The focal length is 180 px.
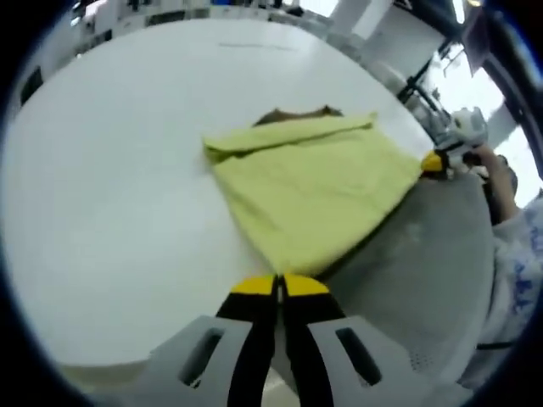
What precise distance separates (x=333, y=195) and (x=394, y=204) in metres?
0.122

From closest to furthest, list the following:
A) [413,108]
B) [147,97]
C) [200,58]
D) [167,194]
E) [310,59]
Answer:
[167,194] < [147,97] < [200,58] < [310,59] < [413,108]

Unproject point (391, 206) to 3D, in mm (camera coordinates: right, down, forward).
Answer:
(178, 12, 241)

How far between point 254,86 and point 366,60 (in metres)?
4.279

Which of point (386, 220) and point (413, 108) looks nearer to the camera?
point (386, 220)

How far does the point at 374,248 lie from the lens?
214 mm

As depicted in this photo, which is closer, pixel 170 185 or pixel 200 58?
pixel 170 185

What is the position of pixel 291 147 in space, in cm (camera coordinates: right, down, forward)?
(1.8, -6.8, 23.0)

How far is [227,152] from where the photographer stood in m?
0.190

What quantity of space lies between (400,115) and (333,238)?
61.6 cm

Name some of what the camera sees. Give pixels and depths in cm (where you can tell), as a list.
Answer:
- yellow-green garment [312,190]: 21.2 cm
- white table [111,186]

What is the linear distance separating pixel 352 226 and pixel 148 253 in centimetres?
22.2

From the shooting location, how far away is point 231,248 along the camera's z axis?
6.28 inches

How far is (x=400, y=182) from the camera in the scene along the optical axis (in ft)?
0.916

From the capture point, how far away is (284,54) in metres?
0.417

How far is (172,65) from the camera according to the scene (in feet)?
0.847

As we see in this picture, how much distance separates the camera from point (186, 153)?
18.5 centimetres

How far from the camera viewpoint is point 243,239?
16.7 centimetres
